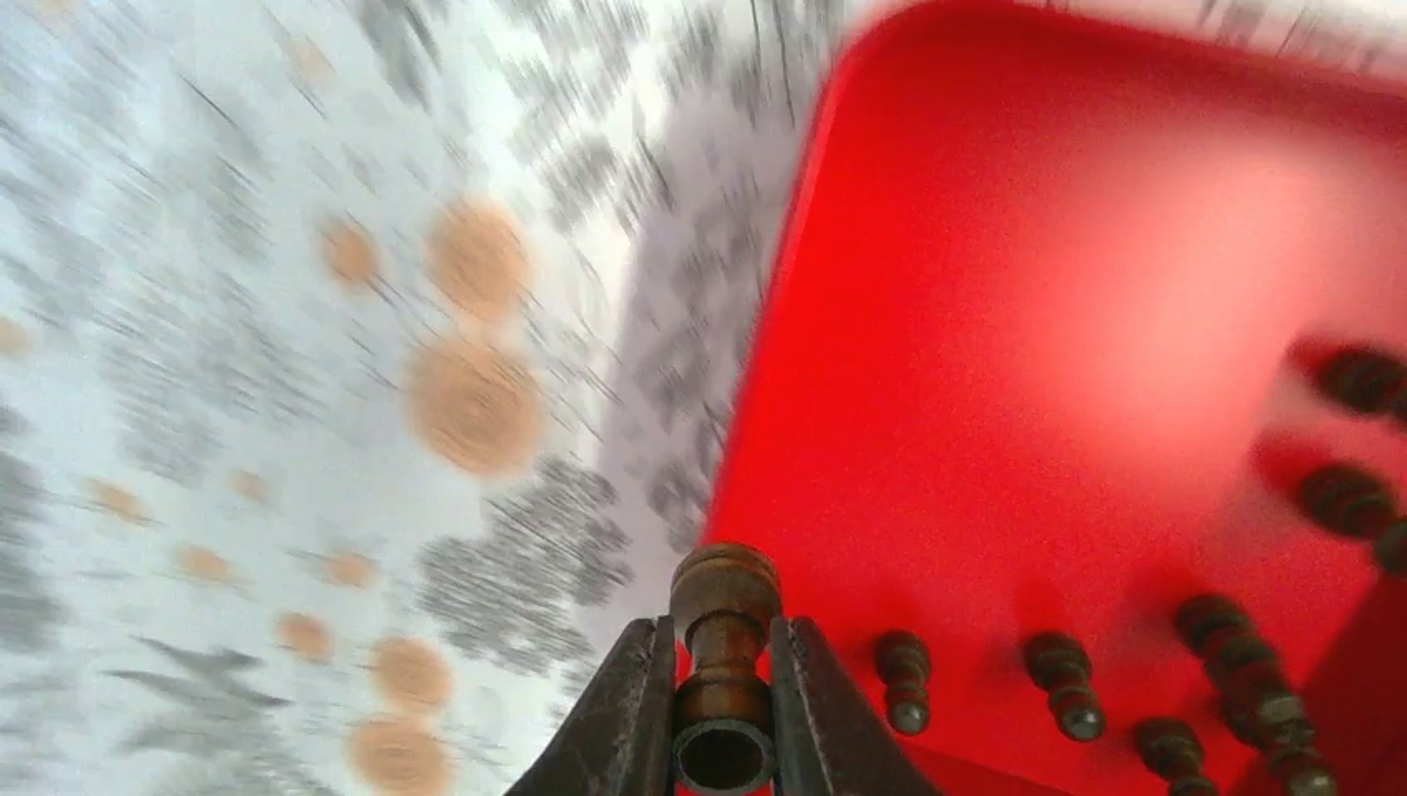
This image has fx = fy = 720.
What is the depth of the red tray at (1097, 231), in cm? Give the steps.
Real span ≈ 13.1 cm
Edge pixels: (742, 398), (1318, 398)
Span in the image = 1318 − 742 = 576 px
Distance from the camera = focal length × real span ÷ span in the image = 720 × 13.1 ÷ 576 = 16.4 cm
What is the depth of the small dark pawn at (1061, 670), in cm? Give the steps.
Real span ≈ 2.8 cm
Edge pixels: (1043, 634), (1095, 738)
Span in the image = √((1095 − 1043)² + (738 − 634)²) = 116 px
Distance from the camera = focal length × real span ÷ span in the image = 720 × 2.8 ÷ 116 = 17.4 cm
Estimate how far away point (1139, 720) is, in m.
0.20
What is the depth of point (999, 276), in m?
0.16
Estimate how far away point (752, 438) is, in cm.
18.8
